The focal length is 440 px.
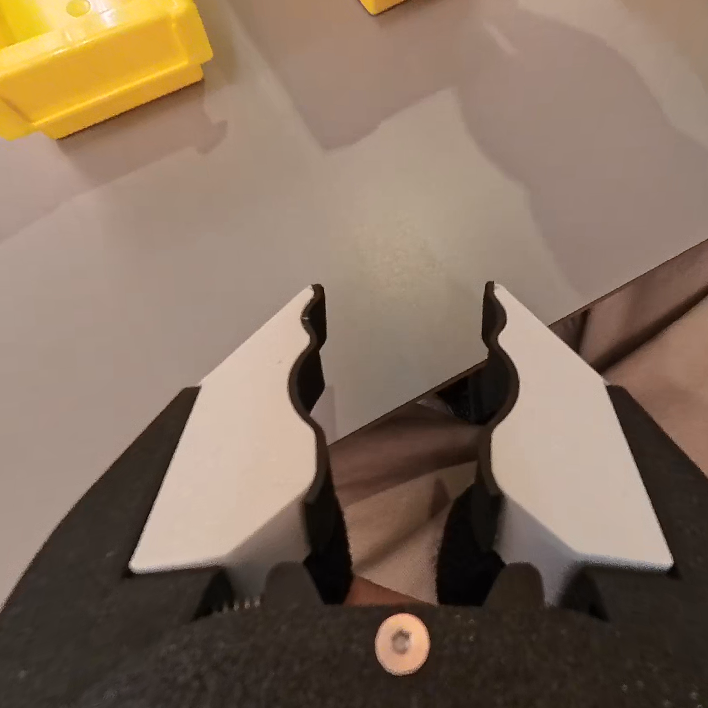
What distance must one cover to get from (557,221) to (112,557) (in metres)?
0.21

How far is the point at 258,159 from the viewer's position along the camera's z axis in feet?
0.74

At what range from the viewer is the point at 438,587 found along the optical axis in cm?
21.9

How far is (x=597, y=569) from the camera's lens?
0.06m

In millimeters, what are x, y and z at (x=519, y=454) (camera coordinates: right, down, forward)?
(30, 17, 76)

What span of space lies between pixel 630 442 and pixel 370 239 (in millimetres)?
160

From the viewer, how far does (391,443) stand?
9.15 inches

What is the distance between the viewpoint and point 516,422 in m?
0.08

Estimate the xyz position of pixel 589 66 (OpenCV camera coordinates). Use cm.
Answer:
(12.9, -15.8, 22.1)

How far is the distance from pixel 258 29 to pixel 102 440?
0.728 feet

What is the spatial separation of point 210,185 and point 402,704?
227 millimetres

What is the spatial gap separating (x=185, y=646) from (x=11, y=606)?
0.03 meters

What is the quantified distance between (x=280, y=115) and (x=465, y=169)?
0.324 ft

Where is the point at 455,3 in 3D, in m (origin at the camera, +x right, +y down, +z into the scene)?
(0.058, -0.199, 0.236)

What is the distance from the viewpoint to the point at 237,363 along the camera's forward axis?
10.4cm

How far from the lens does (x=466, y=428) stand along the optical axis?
0.814 feet

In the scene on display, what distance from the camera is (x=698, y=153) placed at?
0.674ft

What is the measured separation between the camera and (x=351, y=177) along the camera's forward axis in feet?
0.72
